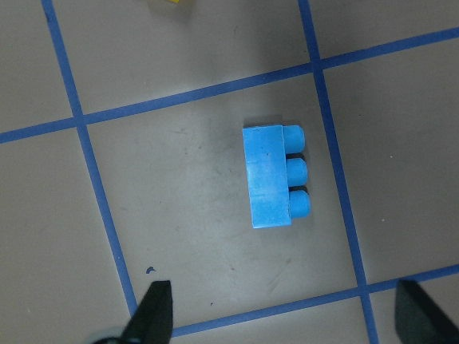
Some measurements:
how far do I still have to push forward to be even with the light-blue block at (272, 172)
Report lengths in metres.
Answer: around 0.186 metres
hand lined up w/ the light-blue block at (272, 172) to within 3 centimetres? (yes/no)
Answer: yes
